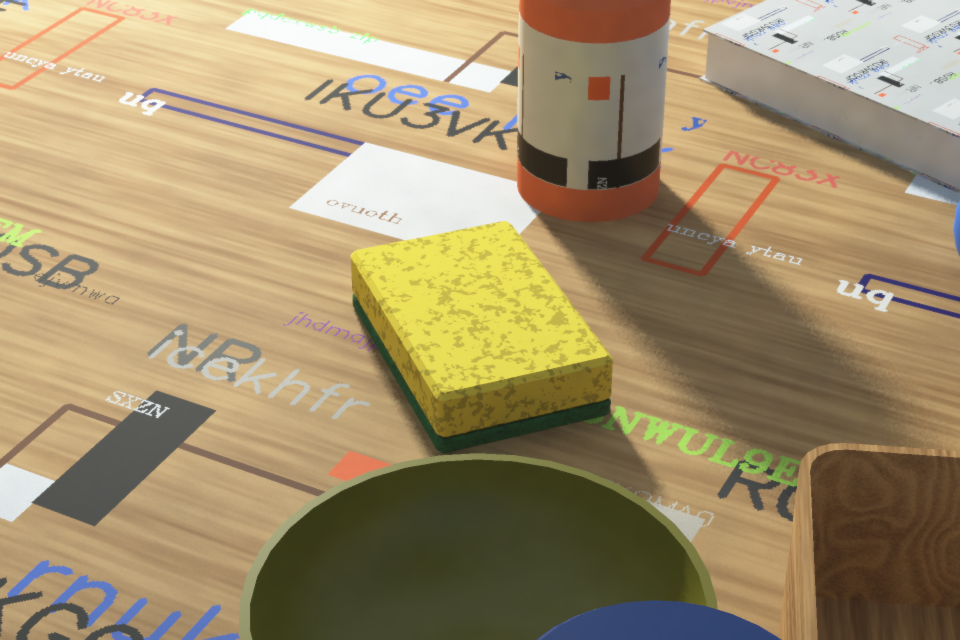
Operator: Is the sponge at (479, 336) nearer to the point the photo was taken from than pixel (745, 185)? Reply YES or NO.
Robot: YES
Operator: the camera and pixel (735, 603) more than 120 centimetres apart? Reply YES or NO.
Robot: NO
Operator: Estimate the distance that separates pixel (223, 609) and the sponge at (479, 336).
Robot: 13.7 centimetres
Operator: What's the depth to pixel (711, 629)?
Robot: 39.1 centimetres
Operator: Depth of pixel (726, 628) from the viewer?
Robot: 39.1 centimetres
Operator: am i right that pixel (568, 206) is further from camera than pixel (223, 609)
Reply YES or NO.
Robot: YES
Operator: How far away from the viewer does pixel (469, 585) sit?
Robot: 57.3 centimetres
